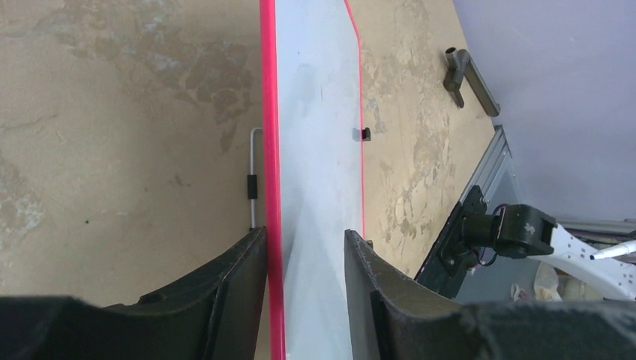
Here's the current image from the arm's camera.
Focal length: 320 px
(1) So how far away from us is point (44, 241) in this picture in centimetres? Use a full sentence.
Solution: In this image, the depth of point (44, 241) is roughly 23.7 cm.
(2) Quick one: depth of point (246, 143) in centimetres? Use a full sentence.
Solution: Measured from the camera, point (246, 143) is 34.5 cm away.
(3) Which sits in front relative to the camera, point (225, 343) or point (185, 145)? Use a full sentence.
Solution: Between point (225, 343) and point (185, 145), the lens is nearest to point (225, 343).
